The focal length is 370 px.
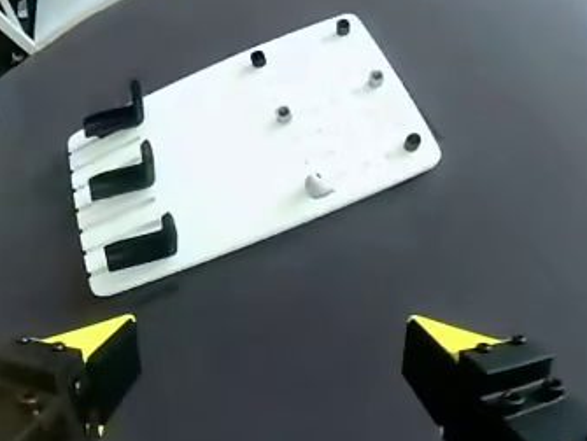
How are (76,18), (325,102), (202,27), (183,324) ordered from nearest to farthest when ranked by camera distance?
(183,324) → (325,102) → (202,27) → (76,18)

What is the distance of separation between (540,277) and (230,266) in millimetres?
239

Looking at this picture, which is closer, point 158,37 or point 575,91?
point 575,91

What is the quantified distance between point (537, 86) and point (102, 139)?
402 mm

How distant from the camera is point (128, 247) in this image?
0.818ft

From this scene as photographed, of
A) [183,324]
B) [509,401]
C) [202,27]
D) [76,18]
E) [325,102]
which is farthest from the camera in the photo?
[76,18]

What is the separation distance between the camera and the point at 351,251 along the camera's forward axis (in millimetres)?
260

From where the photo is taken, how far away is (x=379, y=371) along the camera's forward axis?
0.240m

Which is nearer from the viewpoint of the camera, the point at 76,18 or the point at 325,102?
the point at 325,102

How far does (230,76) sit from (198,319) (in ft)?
0.659

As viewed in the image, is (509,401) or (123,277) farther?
(123,277)

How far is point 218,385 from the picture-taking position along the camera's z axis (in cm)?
24.9

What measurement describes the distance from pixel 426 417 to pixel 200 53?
361 millimetres

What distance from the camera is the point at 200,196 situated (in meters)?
0.276

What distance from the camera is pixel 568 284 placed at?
0.767ft

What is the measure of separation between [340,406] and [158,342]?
0.469ft

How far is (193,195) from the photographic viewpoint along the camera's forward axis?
0.277 m

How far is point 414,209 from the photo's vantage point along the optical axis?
0.262 metres

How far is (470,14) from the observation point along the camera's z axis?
11.54 inches

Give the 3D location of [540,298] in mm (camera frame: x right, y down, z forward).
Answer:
(190, 63, 235)

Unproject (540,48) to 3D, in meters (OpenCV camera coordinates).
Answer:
(0.248, -0.166, 0.278)

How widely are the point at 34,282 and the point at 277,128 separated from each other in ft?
0.876

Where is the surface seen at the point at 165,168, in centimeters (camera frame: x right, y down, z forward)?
(-10.3, -4.1, 28.5)
